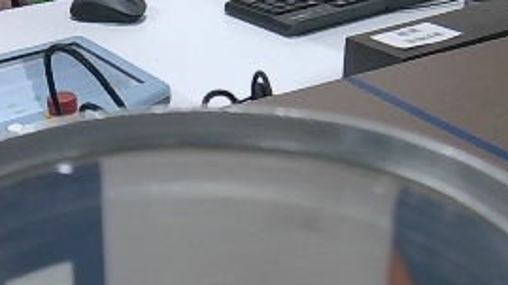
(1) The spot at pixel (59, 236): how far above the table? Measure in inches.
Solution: About 7 inches.
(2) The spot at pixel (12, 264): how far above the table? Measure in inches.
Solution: About 7 inches.
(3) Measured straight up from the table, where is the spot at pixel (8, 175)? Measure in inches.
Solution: About 7 inches.
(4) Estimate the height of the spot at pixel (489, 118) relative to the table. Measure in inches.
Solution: About 0 inches.
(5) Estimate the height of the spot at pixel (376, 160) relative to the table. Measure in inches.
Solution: About 7 inches.
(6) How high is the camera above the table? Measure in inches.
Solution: About 10 inches.
